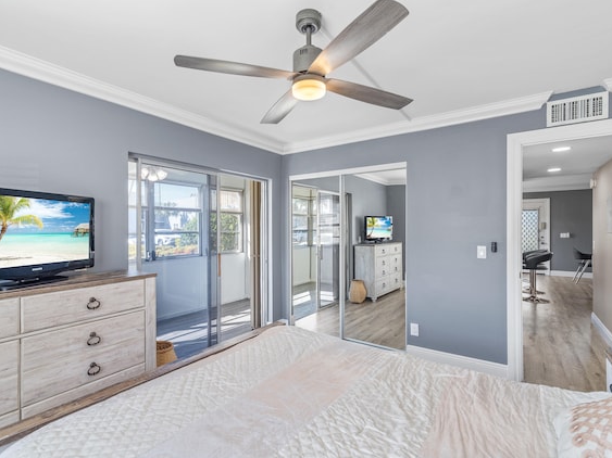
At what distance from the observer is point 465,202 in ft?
10.2

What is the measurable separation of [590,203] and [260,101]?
30.1 feet

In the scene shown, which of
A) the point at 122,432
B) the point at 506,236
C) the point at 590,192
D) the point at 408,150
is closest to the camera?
the point at 122,432

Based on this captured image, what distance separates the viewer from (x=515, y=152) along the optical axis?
2884 mm

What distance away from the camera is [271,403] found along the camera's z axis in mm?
1221

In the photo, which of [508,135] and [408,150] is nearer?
[508,135]

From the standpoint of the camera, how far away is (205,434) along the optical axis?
3.31 feet

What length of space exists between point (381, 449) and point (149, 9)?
2237 mm

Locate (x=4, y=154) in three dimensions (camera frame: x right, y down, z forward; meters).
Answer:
(-2.02, -0.50, 1.99)

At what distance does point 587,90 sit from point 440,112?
1083 mm

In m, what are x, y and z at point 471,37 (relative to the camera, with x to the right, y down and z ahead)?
(1.00, -1.16, 1.90)

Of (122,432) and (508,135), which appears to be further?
(508,135)

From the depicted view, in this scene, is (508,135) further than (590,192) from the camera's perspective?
No

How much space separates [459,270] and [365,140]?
1787 mm

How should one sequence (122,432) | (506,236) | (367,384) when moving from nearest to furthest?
(122,432) < (367,384) < (506,236)

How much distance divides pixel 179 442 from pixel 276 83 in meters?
2.36

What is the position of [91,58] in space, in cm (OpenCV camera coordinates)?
(-147, -118, 206)

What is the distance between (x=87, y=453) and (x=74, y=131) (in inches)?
91.1

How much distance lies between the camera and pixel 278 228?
4.36 meters

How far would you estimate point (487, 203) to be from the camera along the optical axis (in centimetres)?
300

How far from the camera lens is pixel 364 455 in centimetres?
95

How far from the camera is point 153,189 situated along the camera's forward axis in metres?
3.12

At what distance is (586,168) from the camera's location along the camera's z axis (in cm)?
543
